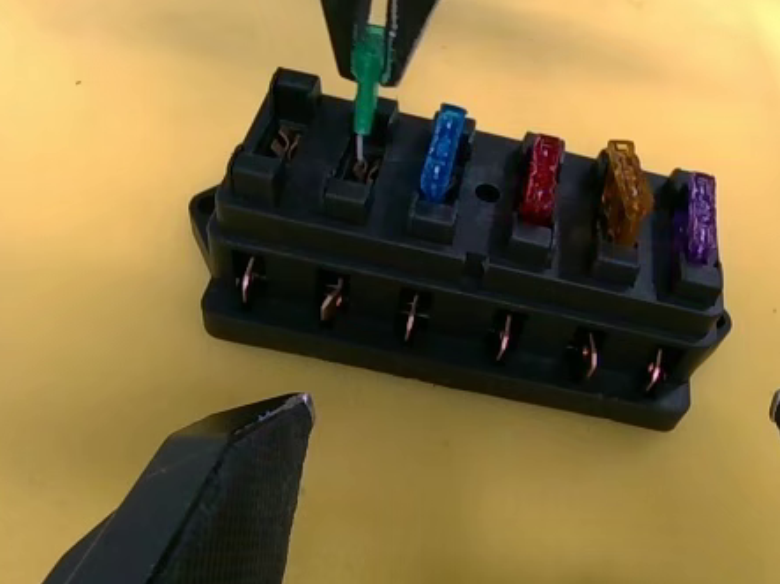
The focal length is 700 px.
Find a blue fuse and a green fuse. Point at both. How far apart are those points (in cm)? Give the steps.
Blue fuse: at (451, 118), depth ≈ 12.0 cm
Green fuse: at (368, 48), depth ≈ 11.0 cm
Gap in the image plane ≈ 1.5 cm
Depth gap = 12.0 − 11.0 = 1.0 cm
Straight-line distance = √(gap in the image plane² + depth gap²) = √(1.5² + 1.0²) = 1.8 cm
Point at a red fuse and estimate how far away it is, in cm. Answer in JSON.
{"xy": [537, 206], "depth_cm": 11.6}
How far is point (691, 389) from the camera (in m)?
0.14
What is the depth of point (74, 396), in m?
0.12
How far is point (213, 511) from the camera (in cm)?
6.8
